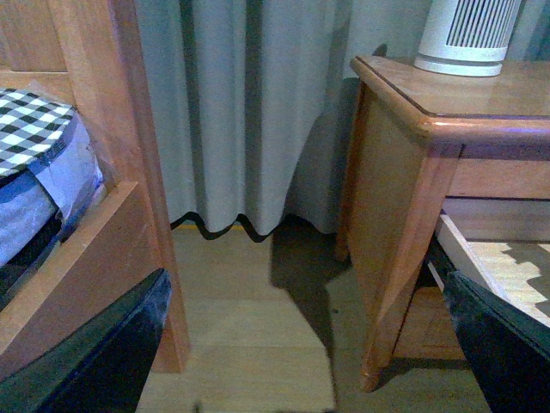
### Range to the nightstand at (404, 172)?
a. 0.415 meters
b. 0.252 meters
a.

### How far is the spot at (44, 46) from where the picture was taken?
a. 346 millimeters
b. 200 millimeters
a.

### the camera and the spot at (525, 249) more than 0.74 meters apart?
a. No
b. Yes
a.

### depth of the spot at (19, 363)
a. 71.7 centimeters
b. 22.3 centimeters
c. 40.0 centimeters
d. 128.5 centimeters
b.

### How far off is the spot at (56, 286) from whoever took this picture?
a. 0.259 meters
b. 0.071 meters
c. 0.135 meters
a.

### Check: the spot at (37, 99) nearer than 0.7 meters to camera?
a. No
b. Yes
b.

